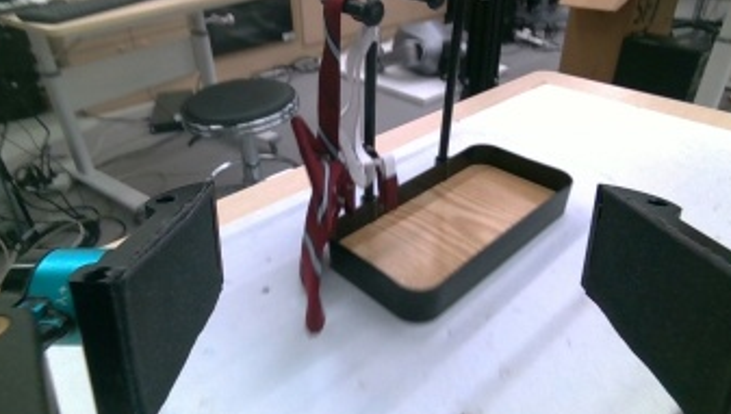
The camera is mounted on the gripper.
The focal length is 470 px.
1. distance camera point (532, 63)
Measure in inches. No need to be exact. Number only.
111
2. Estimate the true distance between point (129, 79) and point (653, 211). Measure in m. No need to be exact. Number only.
1.91
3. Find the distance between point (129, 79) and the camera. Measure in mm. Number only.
1689
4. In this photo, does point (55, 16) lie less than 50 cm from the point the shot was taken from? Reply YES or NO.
NO
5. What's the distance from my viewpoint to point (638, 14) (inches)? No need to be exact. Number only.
78
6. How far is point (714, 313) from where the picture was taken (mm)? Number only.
69
